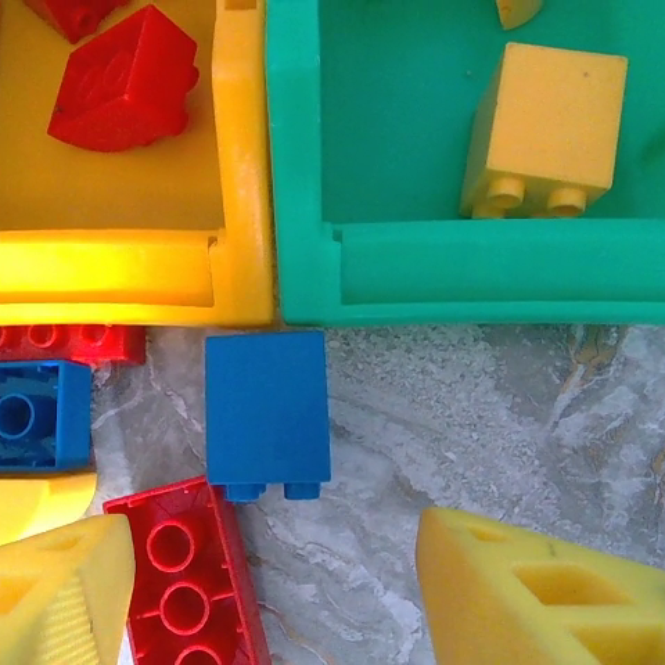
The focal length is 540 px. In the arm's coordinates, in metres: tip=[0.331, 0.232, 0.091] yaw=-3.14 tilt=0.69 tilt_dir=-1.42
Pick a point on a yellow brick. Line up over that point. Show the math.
Yellow brick: pixel (545, 125)
Where the gripper would land: (303, 505)
Offset right in the image ~ 0.069 m
Offset up in the image ~ 0.097 m
Image right, in the arm's axes = (cos(yaw), sin(yaw)) = (cos(-3.14), sin(-3.14)) = (-1.000, -0.002)
Image up, in the arm's axes = (-sin(yaw), cos(yaw)) = (0.002, -1.000)
Move = offset right * image right + offset up * image up = 0.069 * (-1.000, -0.002) + 0.097 * (0.002, -1.000) = (-0.069, -0.097) m
Target = tip + move = (0.331, 0.232) + (-0.069, -0.097) = (0.262, 0.135) m
Distance to move = sqrt((-0.069)**2 + (-0.097)**2) = 0.119 m
Lined up already (within 0.02 m)? 0.119 >= 0.02, so no
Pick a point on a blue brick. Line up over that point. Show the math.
Blue brick: pixel (268, 409)
Where the gripper would land: (303, 505)
Offset right in the image ~ -0.006 m
Offset up in the image ~ 0.026 m
Image right, in the arm's axes = (cos(yaw), sin(yaw)) = (cos(-3.14), sin(-3.14)) = (-1.000, -0.002)
Image up, in the arm's axes = (-sin(yaw), cos(yaw)) = (0.002, -1.000)
Move = offset right * image right + offset up * image up = -0.006 * (-1.000, -0.002) + 0.026 * (0.002, -1.000) = (0.006, -0.026) m
Target = tip + move = (0.331, 0.232) + (0.006, -0.026) = (0.337, 0.206) m
Distance to move = sqrt(0.006**2 + (-0.026)**2) = 0.027 m
Lined up already (within 0.02 m)? 0.027 >= 0.02, so no
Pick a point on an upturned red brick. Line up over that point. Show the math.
Upturned red brick: pixel (187, 575)
Where the gripper would land: (303, 505)
Offset right in the image ~ -0.030 m
Offset up in the image ~ -0.017 m
Image right, in the arm's axes = (cos(yaw), sin(yaw)) = (cos(-3.14), sin(-3.14)) = (-1.000, -0.002)
Image up, in the arm's axes = (-sin(yaw), cos(yaw)) = (0.002, -1.000)
Move = offset right * image right + offset up * image up = -0.030 * (-1.000, -0.002) + (-0.017) * (0.002, -1.000) = (0.030, 0.017) m
Target = tip + move = (0.331, 0.232) + (0.030, 0.017) = (0.361, 0.249) m
Distance to move = sqrt(0.030**2 + 0.017**2) = 0.034 m
Lined up already (within 0.02 m)? 0.034 >= 0.02, so no
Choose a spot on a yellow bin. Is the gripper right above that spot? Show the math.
Yellow bin: pixel (238, 165)
Where the gripper would land: (303, 505)
Offset right in the image ~ -0.007 m
Offset up in the image ~ 0.074 m
Image right, in the arm's axes = (cos(yaw), sin(yaw)) = (cos(-3.14), sin(-3.14)) = (-1.000, -0.002)
Image up, in the arm's axes = (-sin(yaw), cos(yaw)) = (0.002, -1.000)
Move = offset right * image right + offset up * image up = -0.007 * (-1.000, -0.002) + 0.074 * (0.002, -1.000) = (0.007, -0.074) m
Target = tip + move = (0.331, 0.232) + (0.007, -0.074) = (0.338, 0.158) m
Distance to move = sqrt(0.007**2 + (-0.074)**2) = 0.074 m
Lined up (within 0.02 m)? 0.074 >= 0.02, so no
